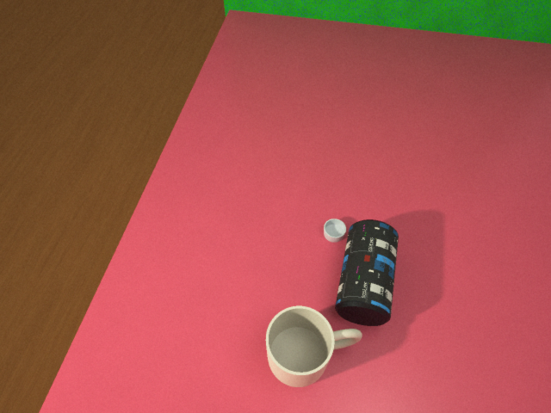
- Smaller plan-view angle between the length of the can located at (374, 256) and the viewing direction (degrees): 15
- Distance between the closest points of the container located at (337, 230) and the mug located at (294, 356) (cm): 13
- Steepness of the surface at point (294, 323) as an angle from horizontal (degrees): 89
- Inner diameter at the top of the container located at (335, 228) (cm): 3
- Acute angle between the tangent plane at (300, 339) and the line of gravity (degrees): 90
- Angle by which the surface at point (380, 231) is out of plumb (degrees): 81
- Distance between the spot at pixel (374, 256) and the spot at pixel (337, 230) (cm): 10
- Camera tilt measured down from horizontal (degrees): 56
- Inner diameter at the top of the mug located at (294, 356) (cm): 7
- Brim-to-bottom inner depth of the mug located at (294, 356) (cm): 7
